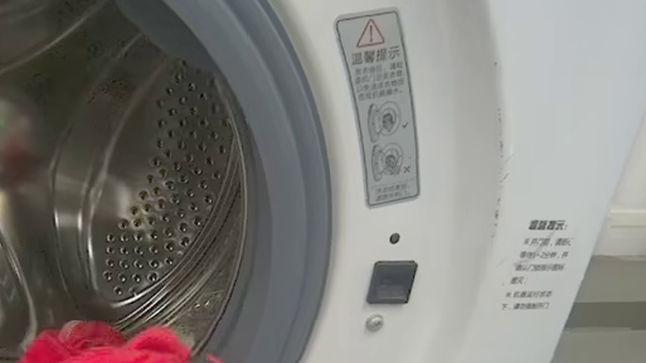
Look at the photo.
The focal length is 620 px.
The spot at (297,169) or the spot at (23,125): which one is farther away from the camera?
the spot at (23,125)

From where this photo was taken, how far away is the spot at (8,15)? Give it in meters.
0.516 metres

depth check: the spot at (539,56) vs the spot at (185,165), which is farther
the spot at (185,165)

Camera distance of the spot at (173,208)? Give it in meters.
0.563 metres

